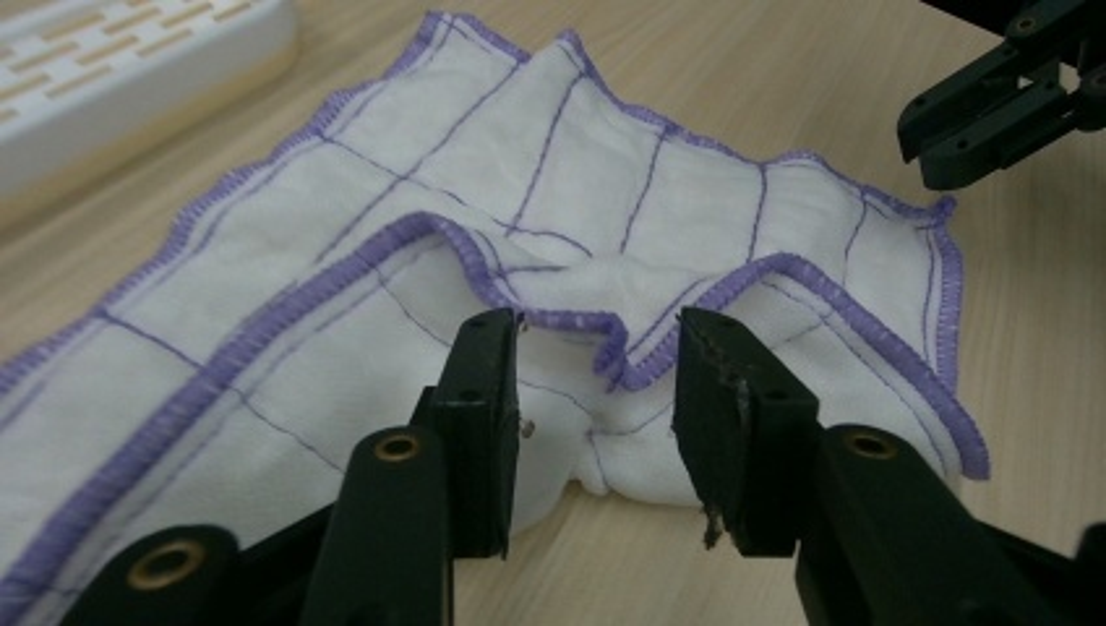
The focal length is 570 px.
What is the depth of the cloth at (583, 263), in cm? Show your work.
Real span: about 32.5 cm
Opposite edges: (30, 350), (950, 207)
Span in the image = sqrt((950 - 30)^2 + (350 - 207)^2) = 931 px
Depth = focal length * real span / span in the image = 570 * 32.5 / 931 = 19.9 cm
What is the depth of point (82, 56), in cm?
19.4
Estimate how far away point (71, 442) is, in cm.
14.1
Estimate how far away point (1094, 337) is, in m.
0.22
